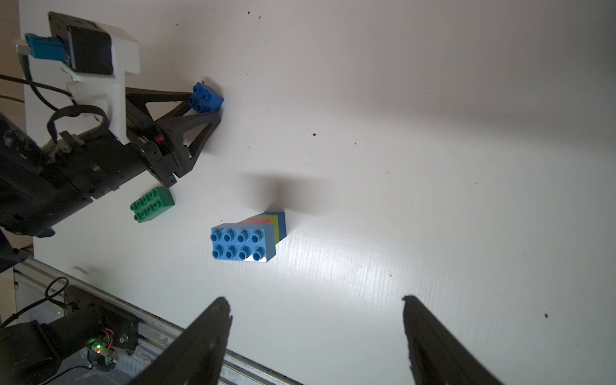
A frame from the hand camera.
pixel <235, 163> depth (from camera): 294mm
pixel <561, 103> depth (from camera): 191mm
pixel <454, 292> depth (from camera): 230mm
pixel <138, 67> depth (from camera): 201mm
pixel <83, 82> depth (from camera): 175mm
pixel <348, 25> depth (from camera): 237mm
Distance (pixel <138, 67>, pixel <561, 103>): 386mm
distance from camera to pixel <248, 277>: 306mm
